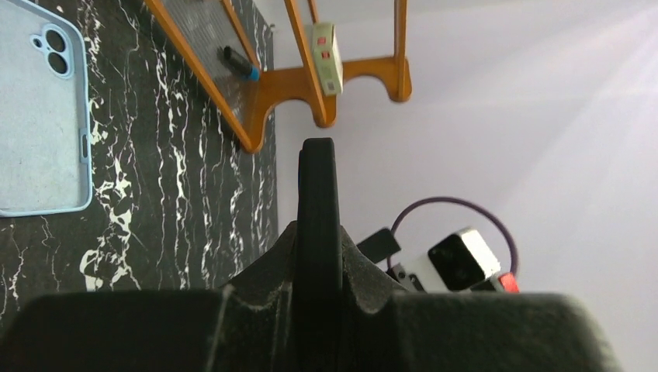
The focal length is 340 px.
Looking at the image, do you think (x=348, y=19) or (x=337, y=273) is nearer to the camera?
(x=337, y=273)

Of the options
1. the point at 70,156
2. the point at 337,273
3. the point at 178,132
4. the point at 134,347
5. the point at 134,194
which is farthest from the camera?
the point at 178,132

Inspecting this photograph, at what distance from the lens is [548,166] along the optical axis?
75.0 cm

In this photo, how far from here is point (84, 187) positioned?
0.277 meters

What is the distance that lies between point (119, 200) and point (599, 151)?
911mm

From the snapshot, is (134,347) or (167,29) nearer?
(134,347)

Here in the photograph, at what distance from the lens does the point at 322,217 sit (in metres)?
0.099

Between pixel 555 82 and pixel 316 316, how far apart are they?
35.66 inches

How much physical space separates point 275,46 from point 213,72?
1.462 feet

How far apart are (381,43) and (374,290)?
0.894 meters

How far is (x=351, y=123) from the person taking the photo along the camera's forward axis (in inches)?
32.82

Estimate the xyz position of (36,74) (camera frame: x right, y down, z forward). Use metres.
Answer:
(-0.210, -0.084, 0.242)

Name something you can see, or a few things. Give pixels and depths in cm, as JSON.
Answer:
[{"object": "separate pale blue case", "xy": [39, 132], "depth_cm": 24.3}]

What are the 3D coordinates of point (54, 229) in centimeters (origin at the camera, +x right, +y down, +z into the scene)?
(-20.5, 3.0, 25.3)

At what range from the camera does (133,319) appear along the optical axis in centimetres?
3.2

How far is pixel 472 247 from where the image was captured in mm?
261

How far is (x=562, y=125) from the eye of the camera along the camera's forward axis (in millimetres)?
751

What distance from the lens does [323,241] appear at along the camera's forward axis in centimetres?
9.3
